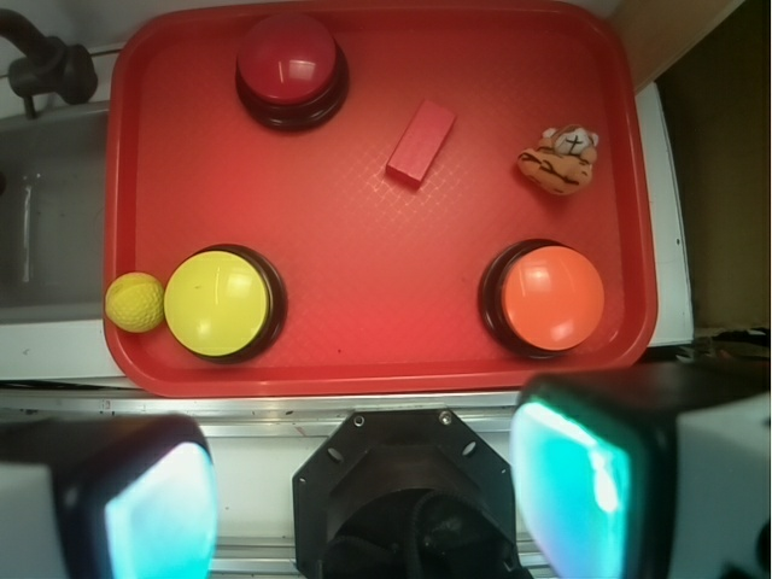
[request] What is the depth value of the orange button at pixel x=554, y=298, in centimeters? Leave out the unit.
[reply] 25.6
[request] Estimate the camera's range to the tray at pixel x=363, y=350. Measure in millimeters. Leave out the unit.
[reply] 286
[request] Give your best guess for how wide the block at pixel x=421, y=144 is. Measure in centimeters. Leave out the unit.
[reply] 2.7
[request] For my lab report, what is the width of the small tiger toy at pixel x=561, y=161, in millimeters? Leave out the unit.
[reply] 52
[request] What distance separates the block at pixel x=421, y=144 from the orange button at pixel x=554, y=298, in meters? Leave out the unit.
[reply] 0.140
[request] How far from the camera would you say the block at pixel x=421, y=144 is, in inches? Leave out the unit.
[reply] 11.1
